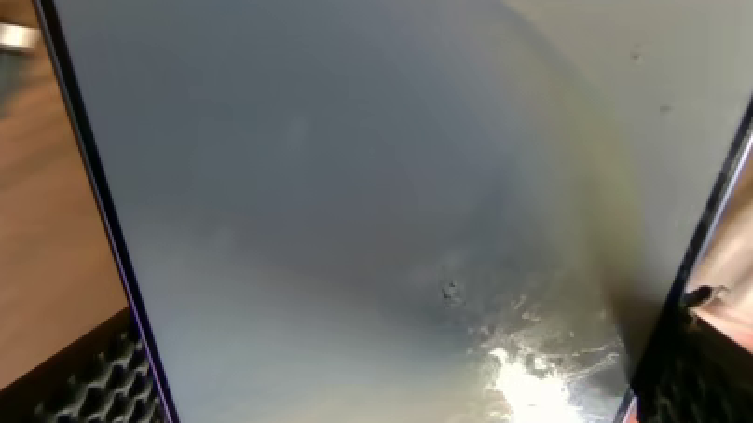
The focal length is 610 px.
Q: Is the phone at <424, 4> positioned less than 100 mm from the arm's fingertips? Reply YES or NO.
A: YES
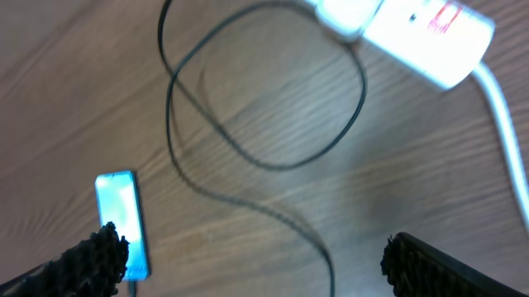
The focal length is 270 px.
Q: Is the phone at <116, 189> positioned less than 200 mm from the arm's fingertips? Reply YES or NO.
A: NO
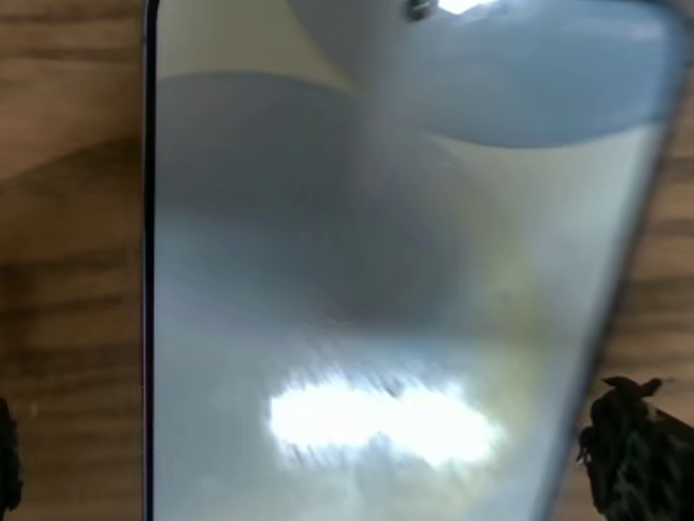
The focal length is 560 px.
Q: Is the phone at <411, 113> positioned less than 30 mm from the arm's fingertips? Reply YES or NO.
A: NO
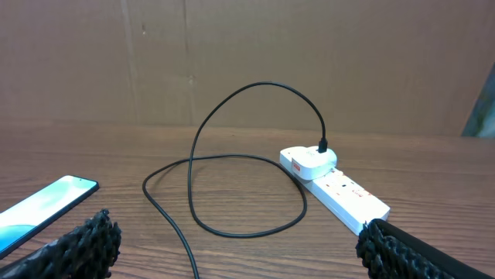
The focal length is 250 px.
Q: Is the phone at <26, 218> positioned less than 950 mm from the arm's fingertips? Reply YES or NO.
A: YES
